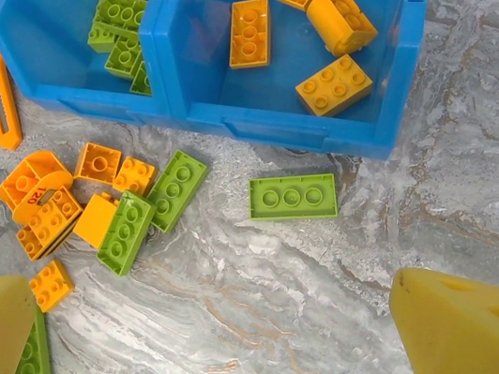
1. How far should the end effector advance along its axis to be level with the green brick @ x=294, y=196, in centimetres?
16.6 cm
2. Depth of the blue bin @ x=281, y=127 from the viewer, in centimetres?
24.8 cm
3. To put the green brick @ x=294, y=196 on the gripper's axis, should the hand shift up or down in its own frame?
down
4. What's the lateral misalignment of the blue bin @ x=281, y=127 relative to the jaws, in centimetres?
right: 5.0 cm
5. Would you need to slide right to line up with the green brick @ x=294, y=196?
yep
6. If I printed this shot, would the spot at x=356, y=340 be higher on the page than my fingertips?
nope
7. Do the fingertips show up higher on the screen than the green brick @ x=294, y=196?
nope
